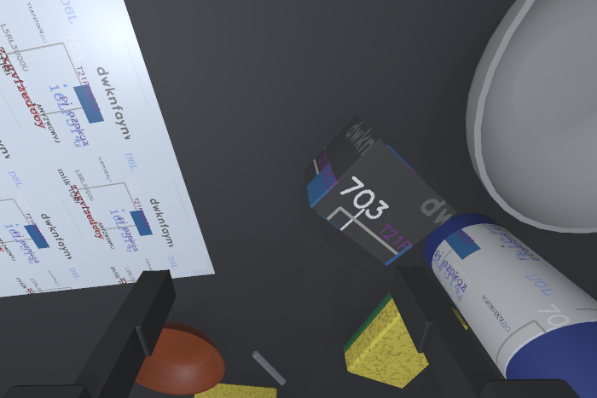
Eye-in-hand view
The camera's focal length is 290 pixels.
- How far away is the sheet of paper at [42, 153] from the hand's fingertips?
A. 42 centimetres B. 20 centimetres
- B.
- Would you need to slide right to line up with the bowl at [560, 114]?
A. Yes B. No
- A.
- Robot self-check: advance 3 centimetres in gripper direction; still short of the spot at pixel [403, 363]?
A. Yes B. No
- A.
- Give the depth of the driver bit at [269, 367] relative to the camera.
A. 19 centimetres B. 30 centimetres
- B.
